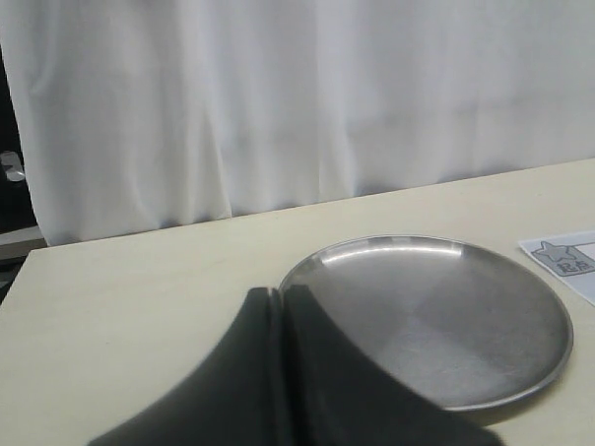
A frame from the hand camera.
Are my fingertips within 200 millimetres of the plate located at column 464, row 325?
No

